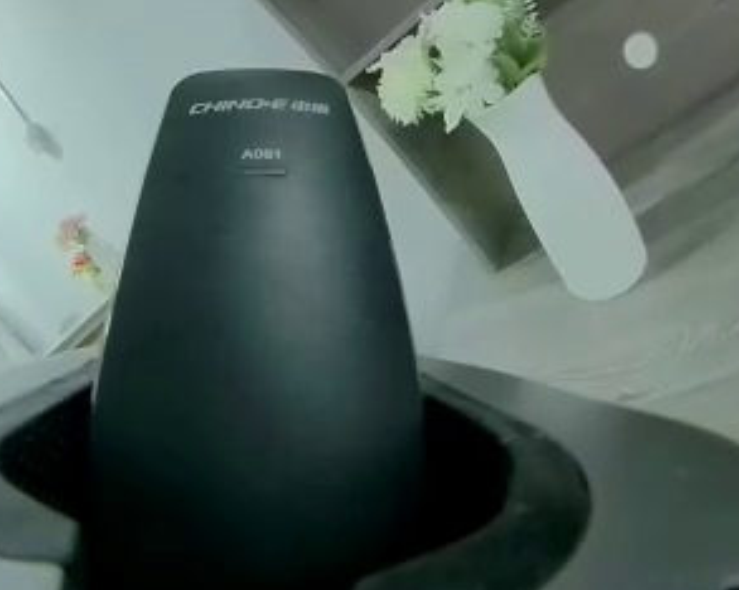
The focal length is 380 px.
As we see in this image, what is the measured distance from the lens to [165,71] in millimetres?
581

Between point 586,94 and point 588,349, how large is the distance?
32.9 centimetres

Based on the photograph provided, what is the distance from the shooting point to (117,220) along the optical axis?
998 mm

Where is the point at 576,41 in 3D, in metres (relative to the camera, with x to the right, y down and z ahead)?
(0.289, -0.294, 0.412)

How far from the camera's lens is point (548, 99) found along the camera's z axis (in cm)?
29.2

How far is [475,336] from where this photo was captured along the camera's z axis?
0.49m

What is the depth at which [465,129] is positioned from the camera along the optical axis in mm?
530

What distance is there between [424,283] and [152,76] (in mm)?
711

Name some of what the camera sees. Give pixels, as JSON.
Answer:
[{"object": "black telephone", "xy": [256, 344]}]

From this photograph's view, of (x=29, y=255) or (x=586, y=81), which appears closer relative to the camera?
(x=586, y=81)

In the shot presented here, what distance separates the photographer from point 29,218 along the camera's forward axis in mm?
1263

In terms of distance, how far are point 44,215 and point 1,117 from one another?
463mm

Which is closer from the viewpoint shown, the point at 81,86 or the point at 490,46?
the point at 490,46

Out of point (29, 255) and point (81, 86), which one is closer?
point (81, 86)

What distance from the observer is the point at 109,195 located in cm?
92.4

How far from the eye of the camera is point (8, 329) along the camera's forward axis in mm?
3062

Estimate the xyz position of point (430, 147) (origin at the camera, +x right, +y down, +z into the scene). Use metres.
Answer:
(0.090, -0.196, 0.508)

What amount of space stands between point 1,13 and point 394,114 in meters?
1.21
